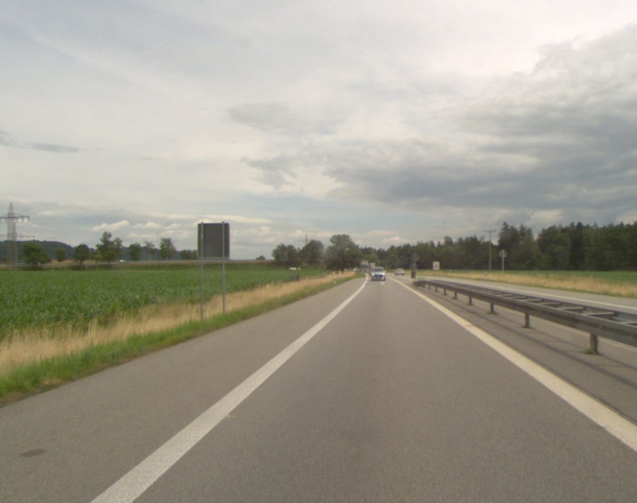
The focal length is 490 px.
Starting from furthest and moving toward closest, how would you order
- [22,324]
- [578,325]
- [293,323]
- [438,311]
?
1. [22,324]
2. [438,311]
3. [293,323]
4. [578,325]

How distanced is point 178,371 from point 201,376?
2.34 ft

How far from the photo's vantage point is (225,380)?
25.7 ft

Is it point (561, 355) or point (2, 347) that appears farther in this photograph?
point (2, 347)

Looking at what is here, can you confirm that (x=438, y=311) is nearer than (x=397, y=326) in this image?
No

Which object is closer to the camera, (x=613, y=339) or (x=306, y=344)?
(x=613, y=339)

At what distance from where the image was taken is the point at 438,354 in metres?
9.03

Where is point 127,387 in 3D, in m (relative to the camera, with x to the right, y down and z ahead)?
(-2.77, 2.04, 7.74)

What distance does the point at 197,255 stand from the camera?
18455mm

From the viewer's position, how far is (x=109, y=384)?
7990 mm

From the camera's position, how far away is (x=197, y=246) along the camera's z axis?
18425mm

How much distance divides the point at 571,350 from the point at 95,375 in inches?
349

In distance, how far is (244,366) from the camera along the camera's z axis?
29.3ft

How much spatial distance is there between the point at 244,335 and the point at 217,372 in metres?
4.73

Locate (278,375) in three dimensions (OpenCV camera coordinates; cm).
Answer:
(-60, 202, 803)

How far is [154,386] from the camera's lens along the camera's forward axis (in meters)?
7.72

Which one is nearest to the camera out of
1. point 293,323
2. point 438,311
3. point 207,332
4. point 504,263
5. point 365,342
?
point 365,342

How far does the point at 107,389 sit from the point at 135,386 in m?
0.38

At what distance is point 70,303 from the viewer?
3146 centimetres

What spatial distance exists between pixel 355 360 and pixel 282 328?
18.7 feet

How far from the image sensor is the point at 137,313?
2815 centimetres

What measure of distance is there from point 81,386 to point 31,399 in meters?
0.87

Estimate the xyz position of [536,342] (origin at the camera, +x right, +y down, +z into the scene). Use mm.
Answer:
(4892, 2028, 10249)
